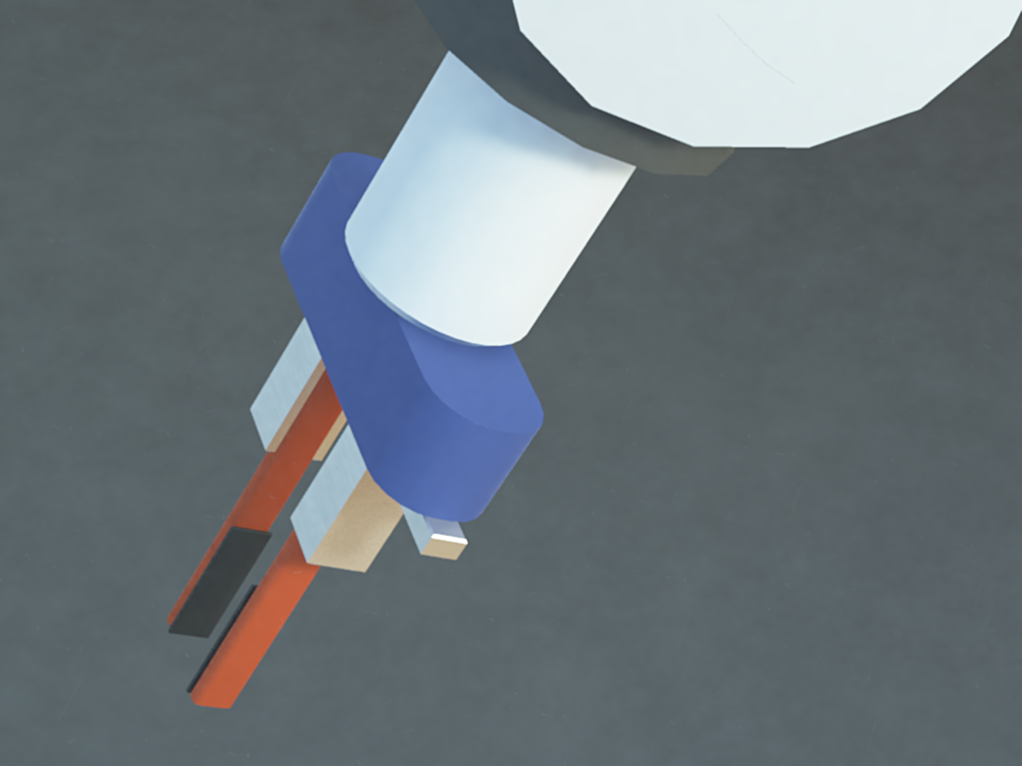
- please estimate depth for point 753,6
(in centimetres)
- 44.1 cm.
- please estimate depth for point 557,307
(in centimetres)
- 215.9 cm.
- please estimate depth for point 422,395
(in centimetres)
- 49.9 cm.
